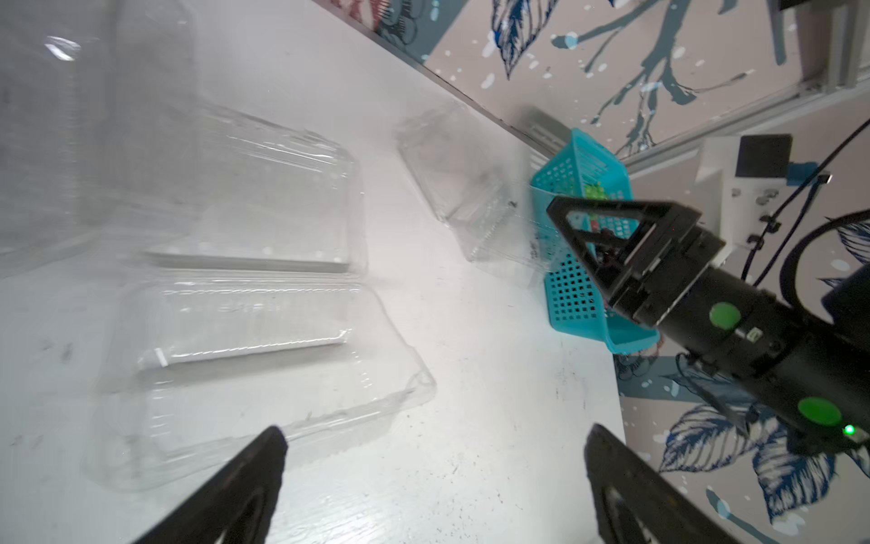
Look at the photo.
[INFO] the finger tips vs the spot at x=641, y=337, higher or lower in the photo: lower
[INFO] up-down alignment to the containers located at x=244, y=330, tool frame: down by 2.7 inches
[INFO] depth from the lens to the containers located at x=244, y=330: 9.8 inches
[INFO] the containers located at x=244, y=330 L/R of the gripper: left
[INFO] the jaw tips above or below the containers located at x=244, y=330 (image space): below
